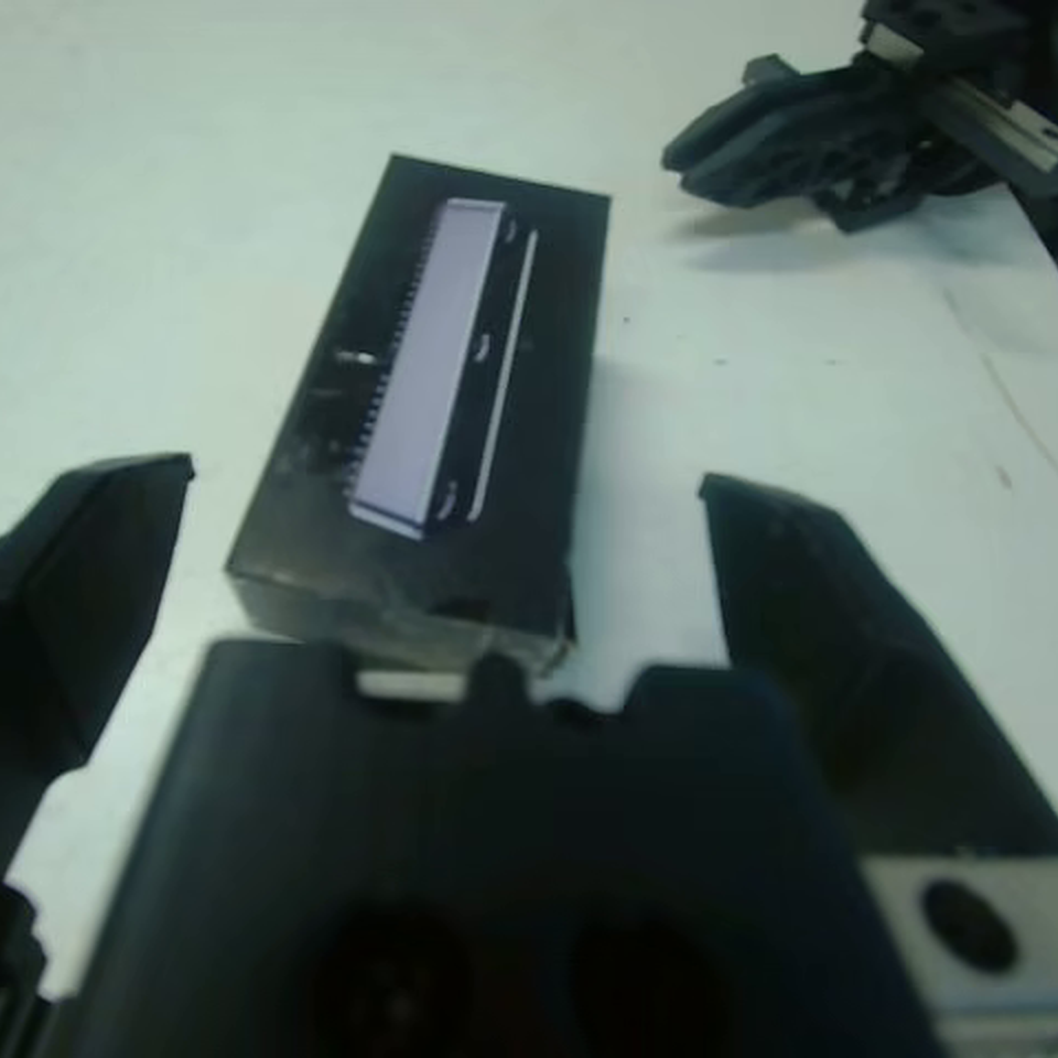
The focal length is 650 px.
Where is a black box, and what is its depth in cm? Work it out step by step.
Position in the image: (406, 530)
Edges: (298, 389), (581, 445)
Apparent size = sqrt((581 - 298)**2 + (445 - 389)**2) = 288 px
Physical size ~ 5.6 cm
Depth = focal length * physical size / apparent size = 650 * 5.6 / 288 = 12.6 cm
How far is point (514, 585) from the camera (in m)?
0.111
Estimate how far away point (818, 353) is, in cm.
20.9
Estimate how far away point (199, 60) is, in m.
0.258
